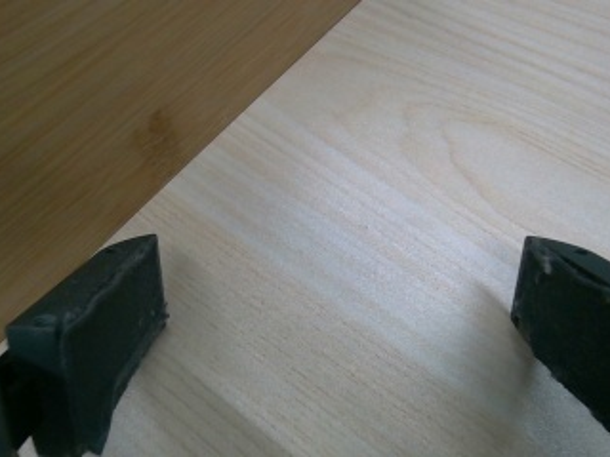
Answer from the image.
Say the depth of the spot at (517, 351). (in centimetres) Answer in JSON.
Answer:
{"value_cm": 9.8}
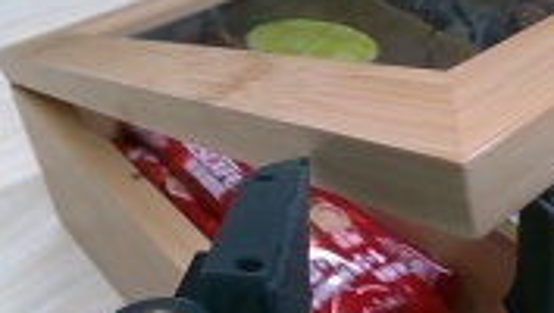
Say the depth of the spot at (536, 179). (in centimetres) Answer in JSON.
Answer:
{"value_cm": 9.2}
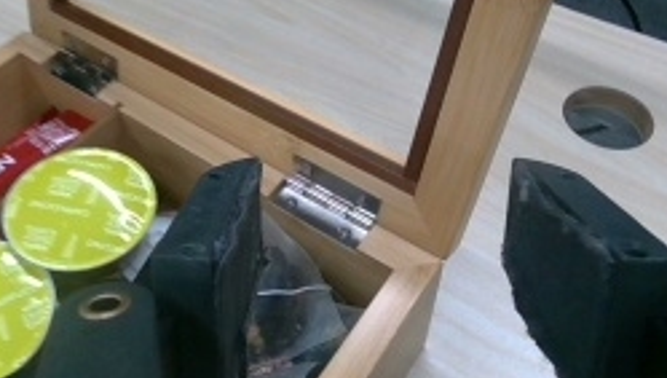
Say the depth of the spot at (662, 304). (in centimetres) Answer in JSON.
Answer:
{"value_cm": 7.2}
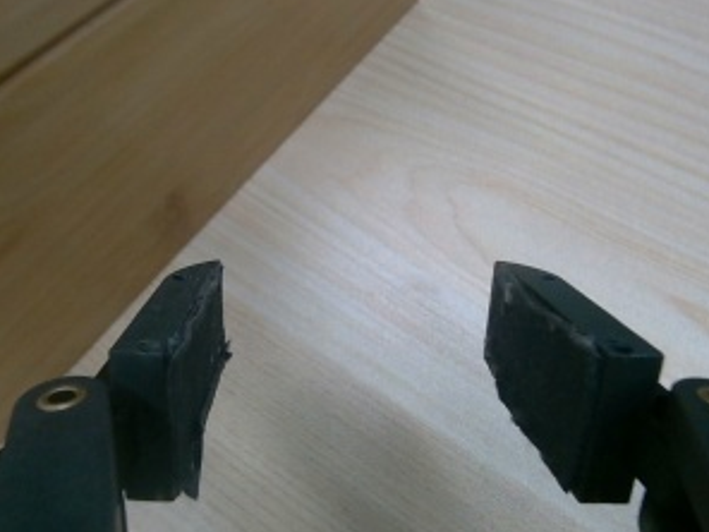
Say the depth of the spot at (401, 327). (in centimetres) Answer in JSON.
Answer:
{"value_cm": 14.3}
